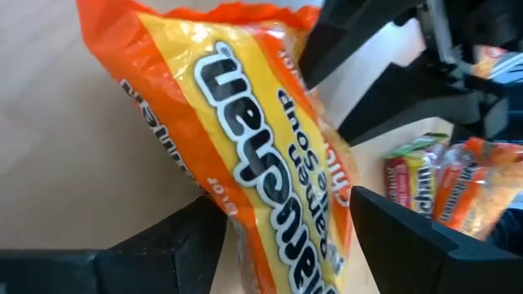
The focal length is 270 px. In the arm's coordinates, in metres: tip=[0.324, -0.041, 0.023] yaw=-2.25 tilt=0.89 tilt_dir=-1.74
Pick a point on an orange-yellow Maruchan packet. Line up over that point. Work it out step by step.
Orange-yellow Maruchan packet: at (200, 65)
Where the gripper would land: (288, 195)
Error right in the image: about -0.051 m
Error up in the image: about 0.039 m
Image right, in the arm's axes = (cos(yaw), sin(yaw)) = (cos(-2.25), sin(-2.25)) = (-0.628, -0.778)
Image up, in the arm's axes = (-sin(yaw), cos(yaw)) = (0.778, -0.628)
Move = error right * image right + error up * image up = -0.051 * (-0.628, -0.778) + 0.039 * (0.778, -0.628) = (0.062, 0.015) m
Goal = tip + move = (0.324, -0.041) + (0.062, 0.015) = (0.386, -0.026) m
Distance to move = sqrt(0.062^2 + 0.015^2) = 0.064 m
Lined up already (within 0.02 m)? 0.064 >= 0.02, so no
